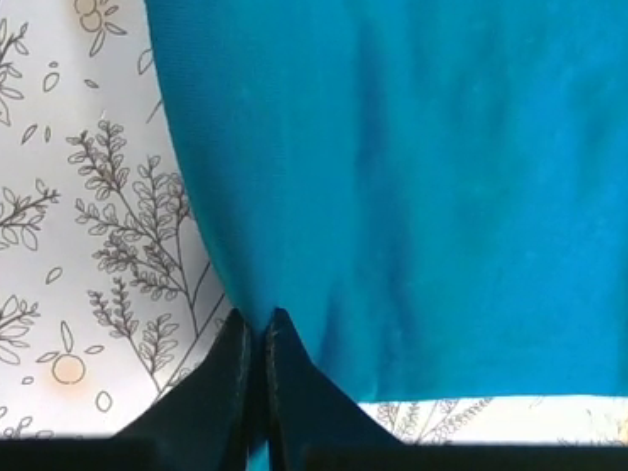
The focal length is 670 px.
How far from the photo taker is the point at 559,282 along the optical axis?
0.619 feet

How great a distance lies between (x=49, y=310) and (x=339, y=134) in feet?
0.29

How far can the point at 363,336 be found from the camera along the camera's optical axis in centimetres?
18.2

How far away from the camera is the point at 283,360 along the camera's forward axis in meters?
0.11

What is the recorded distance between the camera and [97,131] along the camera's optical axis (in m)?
0.16

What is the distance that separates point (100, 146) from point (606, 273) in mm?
141

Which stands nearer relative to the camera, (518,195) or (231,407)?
(231,407)

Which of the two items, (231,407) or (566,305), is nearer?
(231,407)

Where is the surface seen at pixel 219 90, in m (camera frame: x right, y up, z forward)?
(-0.020, 0.031, 0.142)

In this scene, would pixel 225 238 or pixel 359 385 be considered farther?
pixel 359 385

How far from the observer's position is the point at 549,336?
19.4 cm

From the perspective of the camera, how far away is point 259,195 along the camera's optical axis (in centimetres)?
15.1

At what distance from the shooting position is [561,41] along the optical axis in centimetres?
17.0

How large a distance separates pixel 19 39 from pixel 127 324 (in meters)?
0.08

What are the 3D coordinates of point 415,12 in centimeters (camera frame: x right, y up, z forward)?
(2.4, 5.4, 16.2)

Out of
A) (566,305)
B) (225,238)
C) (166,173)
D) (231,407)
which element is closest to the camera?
(231,407)

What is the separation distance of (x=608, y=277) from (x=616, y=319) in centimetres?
1.4

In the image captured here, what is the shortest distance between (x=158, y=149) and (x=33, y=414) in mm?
84

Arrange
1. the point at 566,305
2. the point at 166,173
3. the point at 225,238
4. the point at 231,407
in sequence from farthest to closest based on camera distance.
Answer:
the point at 566,305
the point at 166,173
the point at 225,238
the point at 231,407

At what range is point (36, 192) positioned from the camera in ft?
0.54

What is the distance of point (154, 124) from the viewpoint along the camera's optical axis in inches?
6.51

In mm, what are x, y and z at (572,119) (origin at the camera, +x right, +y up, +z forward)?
(66, 30, 176)

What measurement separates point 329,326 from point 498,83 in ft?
0.25
